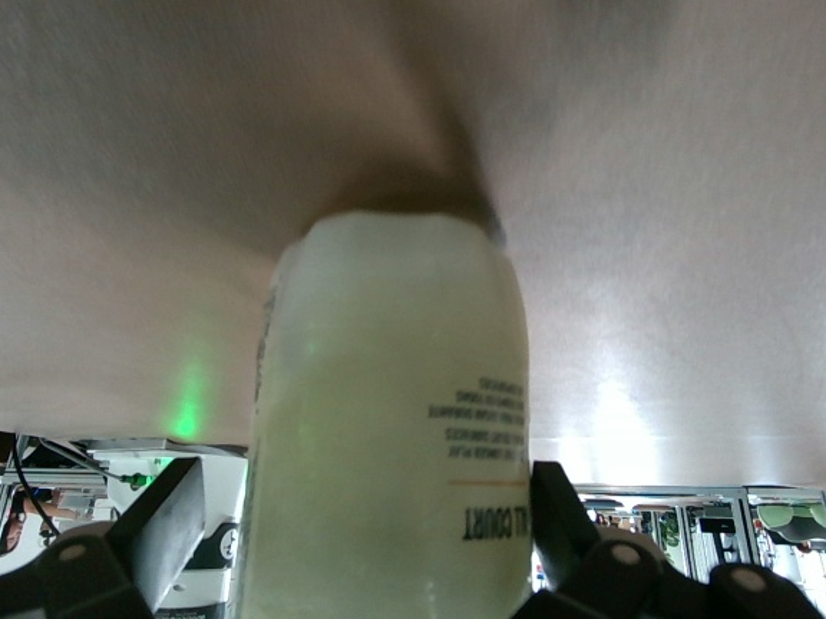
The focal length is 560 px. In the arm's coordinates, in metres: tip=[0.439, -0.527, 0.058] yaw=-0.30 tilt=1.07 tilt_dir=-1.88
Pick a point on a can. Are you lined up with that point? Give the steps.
Can: pixel (390, 404)
Spot straight below the gripper: (374, 275)
Gap right in the image ≈ 0.008 m
Gap up in the image ≈ 0.058 m (measured parallel to the ground, though from here the point appears below the landing spot)
Image right, in the arm's axes = (cos(yaw), sin(yaw)) = (cos(-0.30), sin(-0.30)) = (0.955, -0.296)
Image up, in the arm's axes = (-sin(yaw), cos(yaw)) = (0.296, 0.955)
Move = gap right × image right + gap up × image up = 0.008 × (0.955, -0.296) + 0.058 × (0.296, 0.955) = (0.025, 0.053) m
Target = tip + move = (0.439, -0.527) + (0.025, 0.053) = (0.464, -0.474) m
Distance to move = √(0.025² + 0.053²) = 0.059 m
Lined up (within 0.02 m)? 0.059 ≥ 0.02, so no
